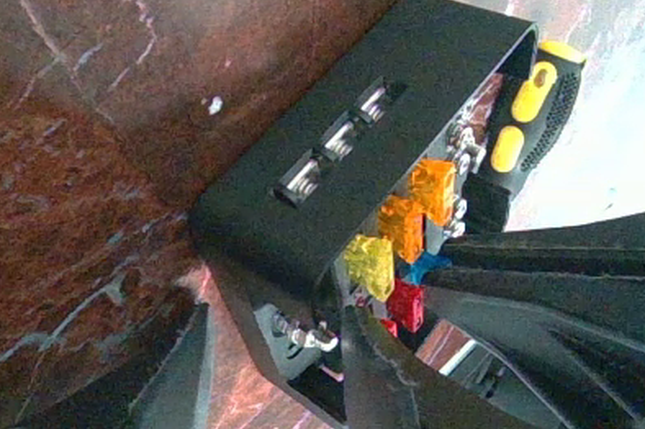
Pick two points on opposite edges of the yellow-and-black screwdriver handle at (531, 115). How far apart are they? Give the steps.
Actual size ≈ 2.6 cm
Edges: (496, 100), (562, 129)
Apparent size = sqrt((562 - 496)^2 + (129 - 100)^2) = 72 px
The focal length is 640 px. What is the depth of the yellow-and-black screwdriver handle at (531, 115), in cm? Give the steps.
Depth = focal length * actual size / apparent size = 640 * 2.6 / 72 = 23.1 cm
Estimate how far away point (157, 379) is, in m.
0.098
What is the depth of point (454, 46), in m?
0.142
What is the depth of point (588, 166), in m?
0.462
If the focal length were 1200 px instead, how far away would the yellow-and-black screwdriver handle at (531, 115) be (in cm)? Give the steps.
Depth = focal length * actual size / apparent size = 1200 * 2.6 / 72 = 43.3 cm
